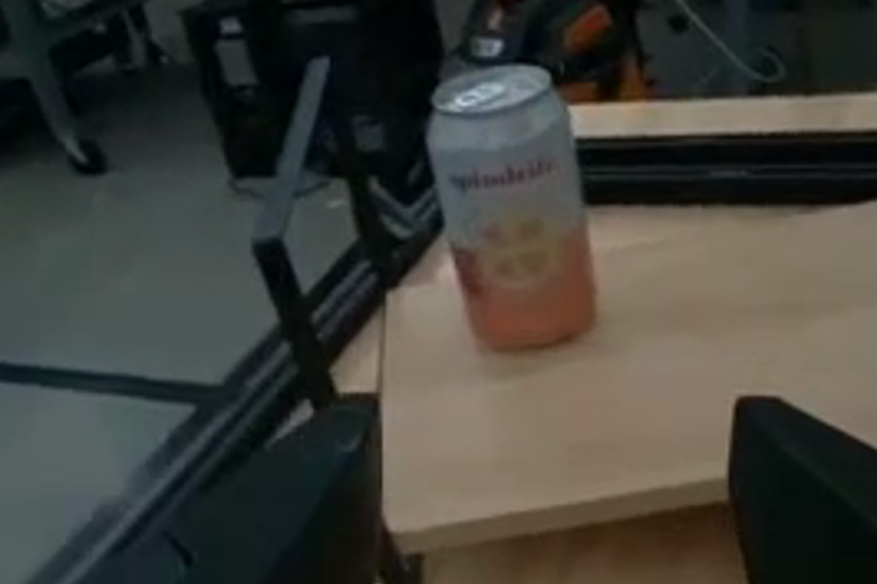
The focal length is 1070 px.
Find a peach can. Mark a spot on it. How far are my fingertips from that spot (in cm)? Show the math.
Where the fingertips would meet: at (567, 450), depth ≈ 11.0 cm
Peach can: at (509, 206), depth ≈ 47.3 cm
Ahead = object depth − fingertip depth = 47.3 − 11.0 = 36.3 cm
Right of the fingertips ≈ 0.8 cm
Down from the fingertips ≈ -4.4 cm
Straight-line distance = √(ahead² + right² + down²) = √(36.3² + 0.8² + (-4.4)²) = 36.6 cm
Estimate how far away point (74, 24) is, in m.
3.69
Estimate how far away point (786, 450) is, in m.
0.09
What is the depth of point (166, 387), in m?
2.36
